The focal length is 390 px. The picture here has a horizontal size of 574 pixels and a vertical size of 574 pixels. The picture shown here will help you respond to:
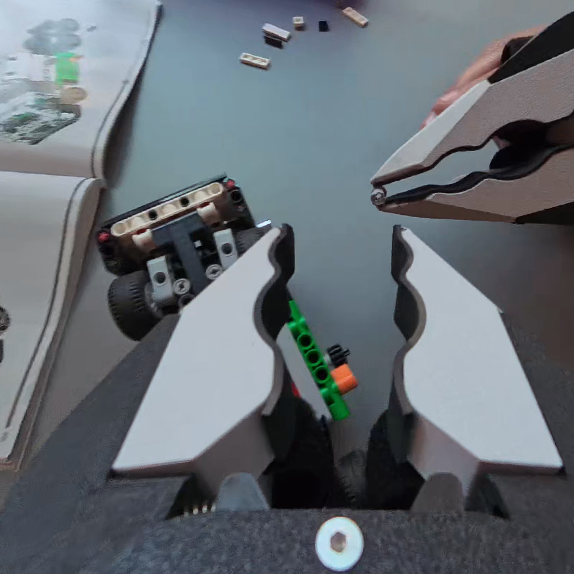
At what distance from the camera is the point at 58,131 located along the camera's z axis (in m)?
0.31

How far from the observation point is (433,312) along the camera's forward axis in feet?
0.30

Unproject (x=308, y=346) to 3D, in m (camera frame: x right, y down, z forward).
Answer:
(0.011, 0.027, 0.177)

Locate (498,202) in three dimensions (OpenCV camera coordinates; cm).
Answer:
(9.7, -3.9, 16.4)

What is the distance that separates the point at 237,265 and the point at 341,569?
0.08 m

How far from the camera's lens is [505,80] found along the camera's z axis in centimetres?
14.8

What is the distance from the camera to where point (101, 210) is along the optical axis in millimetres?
307

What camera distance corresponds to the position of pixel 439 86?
311 millimetres

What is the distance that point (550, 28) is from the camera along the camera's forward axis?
140 mm

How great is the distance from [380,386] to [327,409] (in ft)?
0.30

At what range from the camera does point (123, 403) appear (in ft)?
0.26

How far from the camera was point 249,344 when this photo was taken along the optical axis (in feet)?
0.29

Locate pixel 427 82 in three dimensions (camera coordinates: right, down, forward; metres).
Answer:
(0.122, -0.176, 0.313)

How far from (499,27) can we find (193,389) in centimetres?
41.6

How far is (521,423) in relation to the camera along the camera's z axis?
0.211 feet

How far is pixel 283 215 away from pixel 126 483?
241mm
